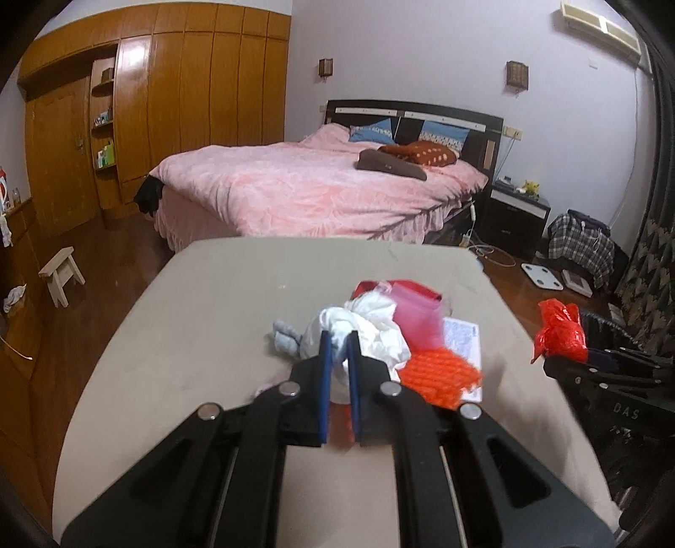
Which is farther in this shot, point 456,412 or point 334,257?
point 334,257

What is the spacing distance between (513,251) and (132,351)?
217.6cm

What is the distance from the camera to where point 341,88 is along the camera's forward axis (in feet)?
8.039

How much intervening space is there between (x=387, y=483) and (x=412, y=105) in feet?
8.831

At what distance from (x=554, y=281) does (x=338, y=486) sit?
6.491 feet

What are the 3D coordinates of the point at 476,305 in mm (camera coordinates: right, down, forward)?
(204, 43, 347)

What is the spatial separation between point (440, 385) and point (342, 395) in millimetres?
77

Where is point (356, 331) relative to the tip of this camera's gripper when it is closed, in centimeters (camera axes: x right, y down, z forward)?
(0.9, -0.8, -0.6)

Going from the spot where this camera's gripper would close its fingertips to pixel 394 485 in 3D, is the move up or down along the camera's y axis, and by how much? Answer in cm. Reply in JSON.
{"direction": "down", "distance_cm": 12.8}

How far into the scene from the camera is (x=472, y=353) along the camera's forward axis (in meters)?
0.229

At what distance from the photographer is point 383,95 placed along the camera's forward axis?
7.216 feet

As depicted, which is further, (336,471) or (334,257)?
(334,257)

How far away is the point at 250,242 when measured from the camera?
47.4cm

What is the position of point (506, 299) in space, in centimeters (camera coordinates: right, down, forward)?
(93.4, 12.3, 122.3)

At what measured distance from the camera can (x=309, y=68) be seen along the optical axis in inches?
101.24

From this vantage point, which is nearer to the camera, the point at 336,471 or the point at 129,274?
the point at 336,471

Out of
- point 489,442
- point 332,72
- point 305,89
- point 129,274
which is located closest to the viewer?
point 489,442

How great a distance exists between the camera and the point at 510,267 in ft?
4.963

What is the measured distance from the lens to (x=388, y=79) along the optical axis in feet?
6.799

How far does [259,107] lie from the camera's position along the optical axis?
9.277ft

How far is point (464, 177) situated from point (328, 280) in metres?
1.524

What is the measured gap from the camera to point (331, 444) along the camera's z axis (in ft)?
0.598

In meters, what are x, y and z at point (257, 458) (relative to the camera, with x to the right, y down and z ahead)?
(-0.020, 0.044, 0.049)

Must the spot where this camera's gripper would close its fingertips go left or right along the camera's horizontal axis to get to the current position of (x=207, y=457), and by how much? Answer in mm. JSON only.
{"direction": "left", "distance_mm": 33}

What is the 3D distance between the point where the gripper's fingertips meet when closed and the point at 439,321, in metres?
0.092

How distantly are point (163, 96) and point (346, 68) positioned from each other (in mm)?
2090

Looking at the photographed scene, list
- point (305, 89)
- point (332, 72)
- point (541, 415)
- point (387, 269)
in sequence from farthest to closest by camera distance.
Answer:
1. point (305, 89)
2. point (332, 72)
3. point (387, 269)
4. point (541, 415)
